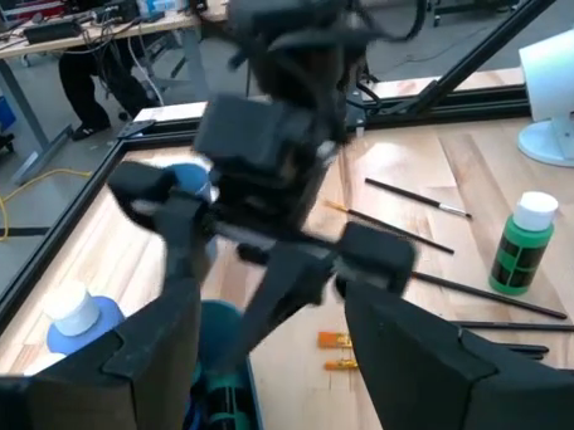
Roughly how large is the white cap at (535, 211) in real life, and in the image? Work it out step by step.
True size ≈ 3.3 cm
Edge pixels: (528, 230), (542, 193)
Size in the image = √((542 − 528)² + (230 − 193)²) = 40 px
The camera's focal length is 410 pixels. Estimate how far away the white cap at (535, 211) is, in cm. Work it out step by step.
Depth = focal length × true size / size in the image = 410 × 3.3 / 40 = 33.8 cm
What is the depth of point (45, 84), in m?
3.857
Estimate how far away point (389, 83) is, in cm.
75.3
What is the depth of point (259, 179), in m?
0.212
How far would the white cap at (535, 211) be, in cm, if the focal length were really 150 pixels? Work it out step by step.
Depth = focal length × true size / size in the image = 150 × 3.3 / 40 = 12.4 cm
